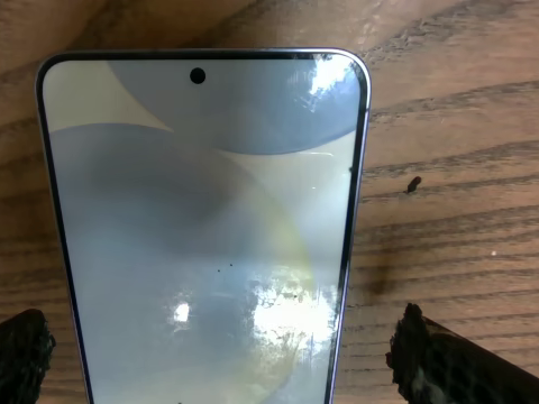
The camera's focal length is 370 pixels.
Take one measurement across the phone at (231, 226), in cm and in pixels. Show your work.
Real size: about 7.5 cm
Edge pixels: (57, 226), (353, 226)
Size in pixels = 353 - 57 = 296 px
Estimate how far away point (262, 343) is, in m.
0.103
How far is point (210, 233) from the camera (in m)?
0.093
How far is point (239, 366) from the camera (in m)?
0.106
